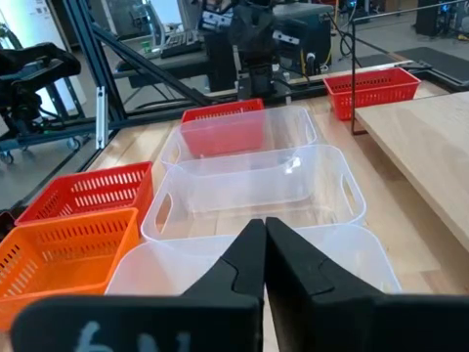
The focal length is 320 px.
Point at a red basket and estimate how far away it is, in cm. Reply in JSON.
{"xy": [220, 137], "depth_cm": 54.9}
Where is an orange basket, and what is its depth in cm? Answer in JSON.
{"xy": [57, 257], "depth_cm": 39.0}
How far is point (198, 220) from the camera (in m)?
0.409
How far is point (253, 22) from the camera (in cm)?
51.7
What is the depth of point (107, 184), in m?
0.466
